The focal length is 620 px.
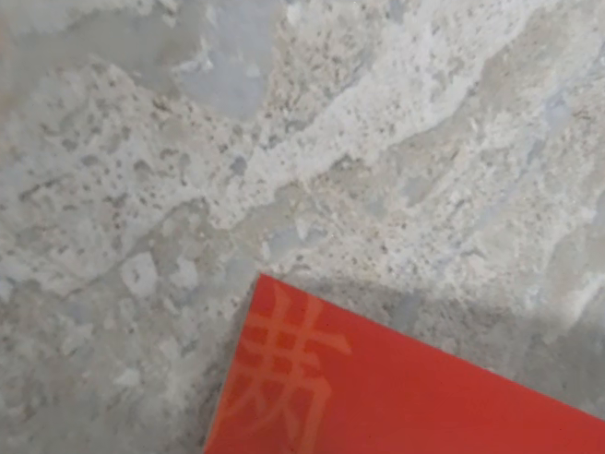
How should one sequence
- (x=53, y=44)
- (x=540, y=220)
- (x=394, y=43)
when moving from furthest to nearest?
(x=540, y=220) > (x=394, y=43) > (x=53, y=44)

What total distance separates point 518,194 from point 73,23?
0.10 metres

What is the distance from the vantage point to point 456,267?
5.17 inches

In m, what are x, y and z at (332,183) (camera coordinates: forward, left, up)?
(0.112, -0.005, 0.007)

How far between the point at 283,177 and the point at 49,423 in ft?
0.17

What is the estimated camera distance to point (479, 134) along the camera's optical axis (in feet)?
0.43

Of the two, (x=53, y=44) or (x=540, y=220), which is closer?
(x=53, y=44)

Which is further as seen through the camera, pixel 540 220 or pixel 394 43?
pixel 540 220

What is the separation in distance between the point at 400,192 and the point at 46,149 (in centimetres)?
6.6

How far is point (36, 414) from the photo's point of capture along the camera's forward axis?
0.09 m

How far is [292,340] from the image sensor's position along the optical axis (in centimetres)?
10.3

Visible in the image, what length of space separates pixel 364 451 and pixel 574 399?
3.06 inches

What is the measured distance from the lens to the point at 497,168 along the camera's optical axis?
136 mm

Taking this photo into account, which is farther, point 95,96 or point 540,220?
point 540,220

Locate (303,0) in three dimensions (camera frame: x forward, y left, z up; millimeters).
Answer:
(105, 0, 36)

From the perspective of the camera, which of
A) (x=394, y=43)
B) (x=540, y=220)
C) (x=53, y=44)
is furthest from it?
(x=540, y=220)

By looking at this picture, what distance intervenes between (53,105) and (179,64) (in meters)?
0.02

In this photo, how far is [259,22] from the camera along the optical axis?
0.330 feet

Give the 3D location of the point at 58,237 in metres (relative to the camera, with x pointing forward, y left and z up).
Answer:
(0.086, 0.035, -0.001)

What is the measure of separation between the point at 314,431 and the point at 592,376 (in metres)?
0.09

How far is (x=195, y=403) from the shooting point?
10.0 centimetres

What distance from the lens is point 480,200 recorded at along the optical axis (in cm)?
13.3

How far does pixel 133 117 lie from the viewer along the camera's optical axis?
90mm
